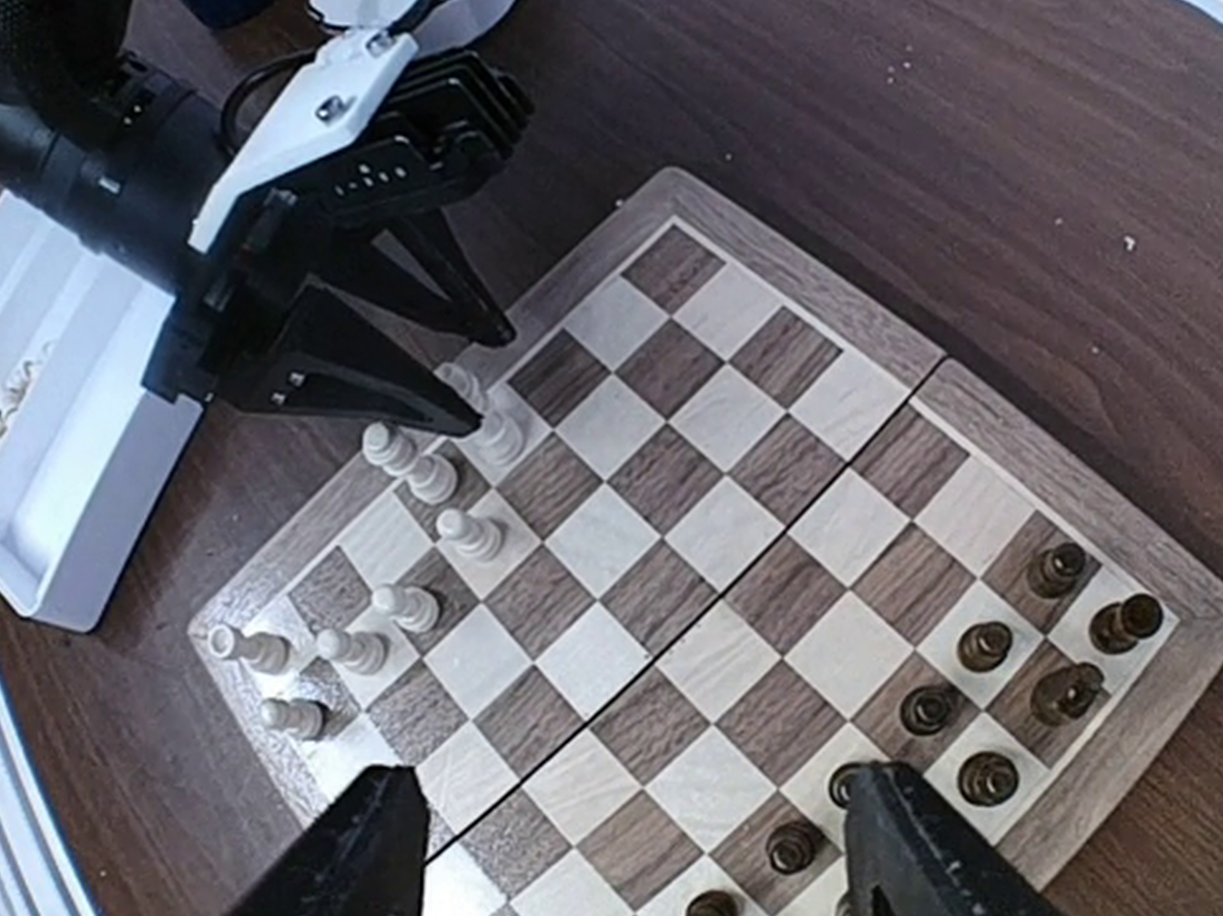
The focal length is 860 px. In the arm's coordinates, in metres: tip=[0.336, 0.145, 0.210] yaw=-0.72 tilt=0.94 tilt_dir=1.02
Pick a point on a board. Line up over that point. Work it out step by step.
Board: pixel (813, 516)
Going straight down, the gripper lands at: (765, 795)
Gap right in the image ≈ 0.021 m
Gap up in the image ≈ 0.090 m
Image right, in the arm's axes = (cos(yaw), sin(yaw)) = (cos(-0.72), sin(-0.72)) = (0.752, -0.659)
Image up, in the arm's axes = (-sin(yaw), cos(yaw)) = (0.659, 0.752)
Move = gap right * image right + gap up * image up = 0.021 * (0.752, -0.659) + 0.090 * (0.659, 0.752) = (0.075, 0.054) m
Goal = tip + move = (0.336, 0.145) + (0.075, 0.054) = (0.411, 0.199) m
Distance to move = sqrt(0.075^2 + 0.054^2) = 0.092 m
Already lined up (within 0.02 m)? 0.092 >= 0.02, so no
